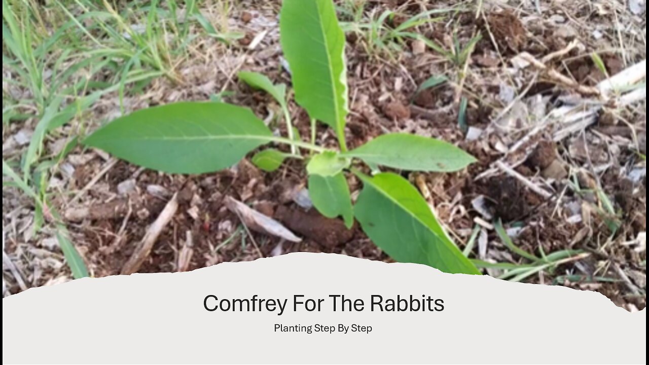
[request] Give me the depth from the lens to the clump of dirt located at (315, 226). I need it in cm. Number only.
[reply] 64.3
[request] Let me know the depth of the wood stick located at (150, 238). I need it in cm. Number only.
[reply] 64.4
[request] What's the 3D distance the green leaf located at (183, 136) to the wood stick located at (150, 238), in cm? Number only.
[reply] 7.4
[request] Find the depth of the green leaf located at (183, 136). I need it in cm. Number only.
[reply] 62.3
